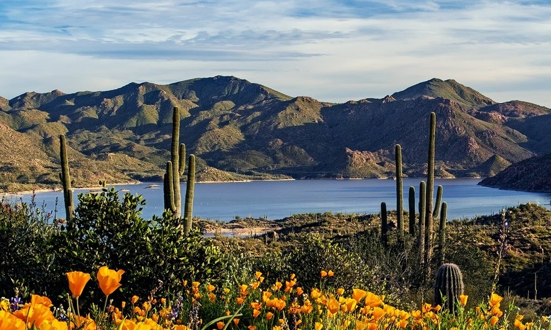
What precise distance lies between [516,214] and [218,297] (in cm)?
3362

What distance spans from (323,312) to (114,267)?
2.70 metres

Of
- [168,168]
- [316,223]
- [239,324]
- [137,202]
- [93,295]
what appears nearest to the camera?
[239,324]

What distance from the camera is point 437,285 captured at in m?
9.61

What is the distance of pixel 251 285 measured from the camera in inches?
229

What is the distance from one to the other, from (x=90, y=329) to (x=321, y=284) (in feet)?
21.2

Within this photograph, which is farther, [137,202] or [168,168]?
[168,168]

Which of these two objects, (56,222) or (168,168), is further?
(168,168)

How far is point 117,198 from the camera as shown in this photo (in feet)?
27.4

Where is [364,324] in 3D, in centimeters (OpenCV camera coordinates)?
(53, 95, 428)

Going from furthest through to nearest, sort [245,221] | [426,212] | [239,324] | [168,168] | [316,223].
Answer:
[245,221] → [316,223] → [426,212] → [168,168] → [239,324]

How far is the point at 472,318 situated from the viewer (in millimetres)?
4935

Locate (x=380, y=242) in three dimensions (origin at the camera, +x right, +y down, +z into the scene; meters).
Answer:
(2.71, 1.98, 18.66)

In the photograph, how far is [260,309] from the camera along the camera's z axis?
18.8 ft

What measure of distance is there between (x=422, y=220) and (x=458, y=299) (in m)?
13.2

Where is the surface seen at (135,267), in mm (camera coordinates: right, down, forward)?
(-1344, 1015, 7341)

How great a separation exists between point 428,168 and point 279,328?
58.8 feet

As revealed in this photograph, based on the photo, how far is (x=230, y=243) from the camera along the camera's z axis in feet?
69.8

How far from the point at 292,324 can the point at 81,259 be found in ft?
9.60

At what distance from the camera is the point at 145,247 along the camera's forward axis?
7511 mm

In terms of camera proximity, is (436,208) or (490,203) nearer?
(436,208)

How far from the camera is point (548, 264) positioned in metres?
25.7

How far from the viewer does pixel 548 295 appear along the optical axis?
21.9 meters
